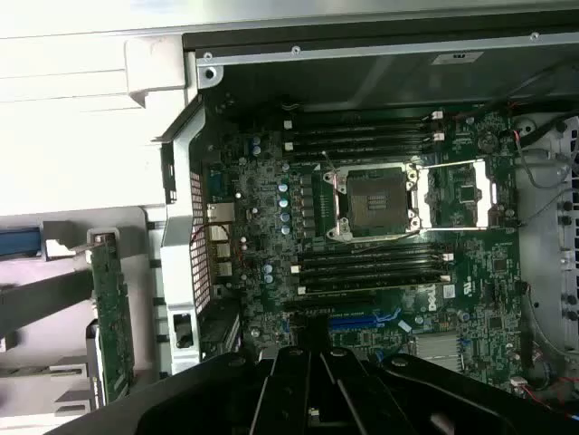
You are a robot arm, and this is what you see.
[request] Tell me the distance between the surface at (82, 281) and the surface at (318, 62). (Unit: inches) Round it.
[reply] 12 inches
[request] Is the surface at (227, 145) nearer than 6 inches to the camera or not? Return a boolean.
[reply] false
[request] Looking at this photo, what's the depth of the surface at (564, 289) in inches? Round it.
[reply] 15 inches
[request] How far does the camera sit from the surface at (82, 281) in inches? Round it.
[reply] 14 inches
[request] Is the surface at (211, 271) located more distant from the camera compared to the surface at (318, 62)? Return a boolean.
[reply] true
